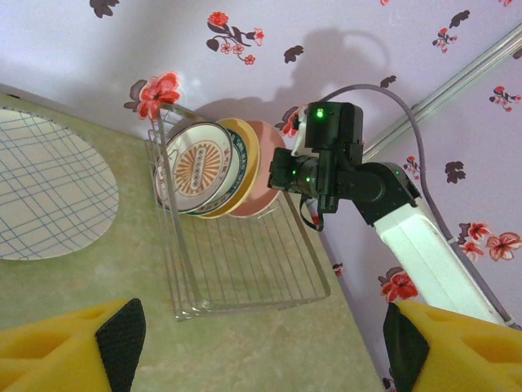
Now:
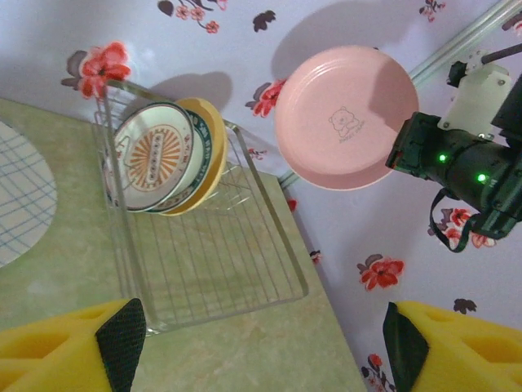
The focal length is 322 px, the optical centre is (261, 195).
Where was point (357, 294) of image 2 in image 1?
[378, 305]
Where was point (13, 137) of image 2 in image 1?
[86, 149]
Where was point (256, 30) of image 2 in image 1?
[286, 62]
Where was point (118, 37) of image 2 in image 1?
[172, 69]
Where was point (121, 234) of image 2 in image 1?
[166, 233]
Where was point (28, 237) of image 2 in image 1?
[97, 228]
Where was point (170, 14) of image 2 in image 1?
[215, 50]
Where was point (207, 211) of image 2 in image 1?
[240, 219]
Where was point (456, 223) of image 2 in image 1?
[474, 237]
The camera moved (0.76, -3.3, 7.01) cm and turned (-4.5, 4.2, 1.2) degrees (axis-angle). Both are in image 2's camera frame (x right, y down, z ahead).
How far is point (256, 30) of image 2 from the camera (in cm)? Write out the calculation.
Match in image 1: (286, 62)
Lens distortion: small
With the camera's turn undone = (286, 62) rotated by (4.5, -4.2, -1.2) degrees = (260, 31)
Disparity in x = 260 - 256 = 4 px, too small to triangulate
Depth: about 54.6 cm
